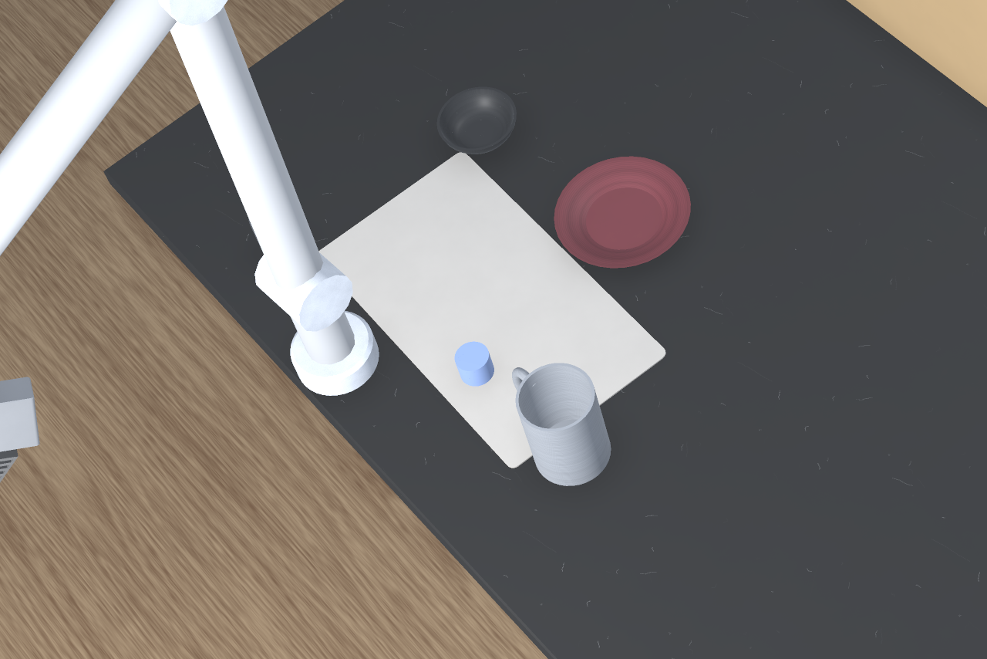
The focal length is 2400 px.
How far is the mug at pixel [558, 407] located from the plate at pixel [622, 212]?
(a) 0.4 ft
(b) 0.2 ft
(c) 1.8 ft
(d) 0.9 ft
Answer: d
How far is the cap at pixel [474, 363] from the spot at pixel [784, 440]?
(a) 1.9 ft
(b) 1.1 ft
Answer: b
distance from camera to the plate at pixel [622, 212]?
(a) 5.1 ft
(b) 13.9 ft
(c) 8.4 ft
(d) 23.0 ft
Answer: c
